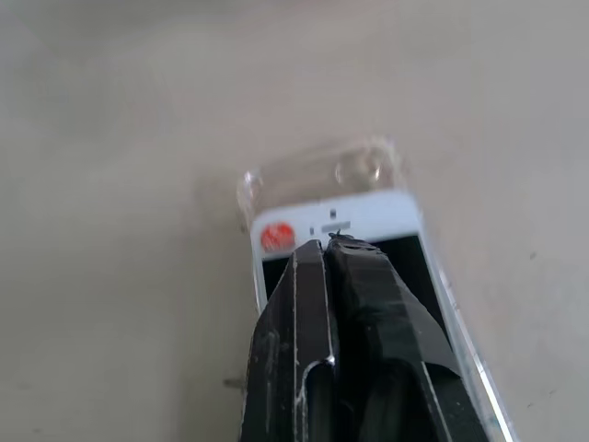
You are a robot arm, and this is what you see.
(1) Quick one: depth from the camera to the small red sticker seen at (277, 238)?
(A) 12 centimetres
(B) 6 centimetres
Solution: A
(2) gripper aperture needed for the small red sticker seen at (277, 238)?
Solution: 1 centimetre
